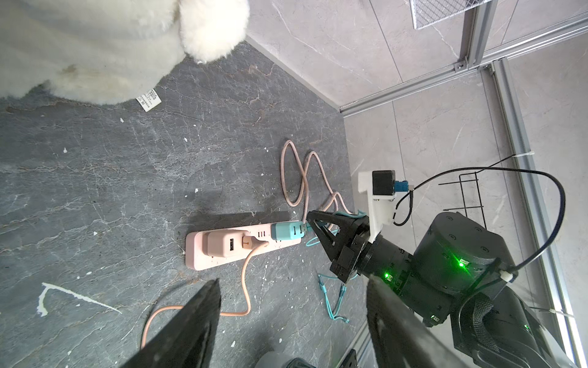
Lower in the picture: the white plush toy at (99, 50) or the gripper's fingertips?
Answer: The gripper's fingertips.
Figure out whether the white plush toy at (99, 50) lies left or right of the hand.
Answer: Left.
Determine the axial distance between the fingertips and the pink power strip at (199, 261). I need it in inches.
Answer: 4.7 in.
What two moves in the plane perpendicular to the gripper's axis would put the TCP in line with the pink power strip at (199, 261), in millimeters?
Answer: Left: 116 mm, down: 114 mm.
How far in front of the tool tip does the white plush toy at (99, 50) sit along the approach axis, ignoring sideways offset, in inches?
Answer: 4.6 in.
